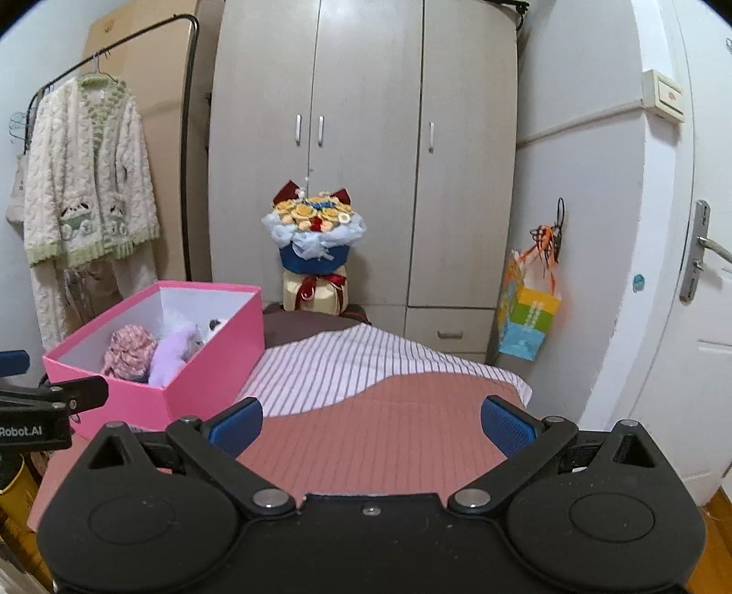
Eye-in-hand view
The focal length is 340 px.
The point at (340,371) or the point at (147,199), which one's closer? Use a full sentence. Between the point at (147,199) and the point at (340,371), the one more in the foreground is the point at (340,371).
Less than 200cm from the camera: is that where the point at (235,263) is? yes
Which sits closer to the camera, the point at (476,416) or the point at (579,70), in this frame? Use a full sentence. For the point at (476,416) versus the point at (579,70), closer to the camera is the point at (476,416).
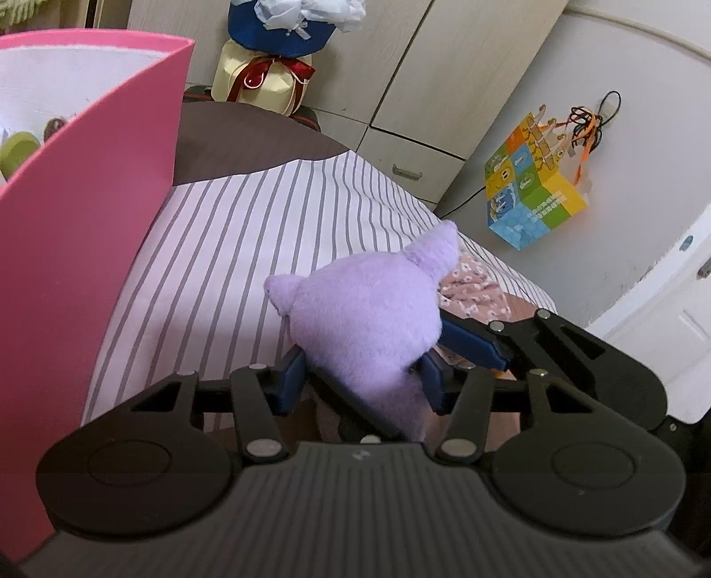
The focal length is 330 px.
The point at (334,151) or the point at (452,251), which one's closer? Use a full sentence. Between the point at (452,251) and the point at (334,151), the one more in the foreground is the point at (452,251).
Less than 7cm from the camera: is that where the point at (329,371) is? no
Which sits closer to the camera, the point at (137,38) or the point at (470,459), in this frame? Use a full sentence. For the point at (137,38) versus the point at (470,459), closer to the camera is the point at (470,459).
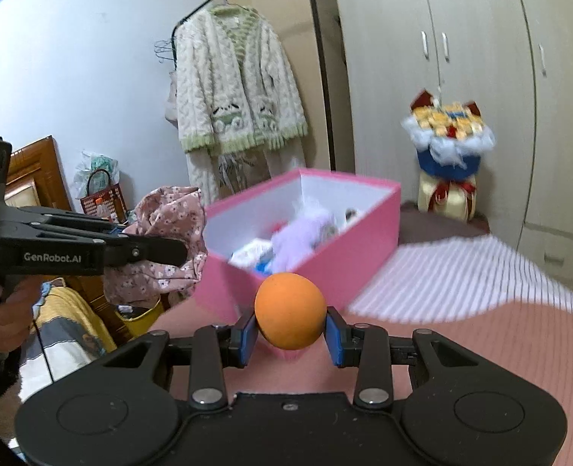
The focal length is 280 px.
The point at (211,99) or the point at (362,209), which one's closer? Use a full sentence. Between the point at (362,209) and the point at (211,99), the one more in the foreground is the point at (362,209).
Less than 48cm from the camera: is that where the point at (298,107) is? no
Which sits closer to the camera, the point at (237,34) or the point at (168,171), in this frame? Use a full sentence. For the point at (237,34) versus the point at (168,171), closer to the camera is the point at (237,34).
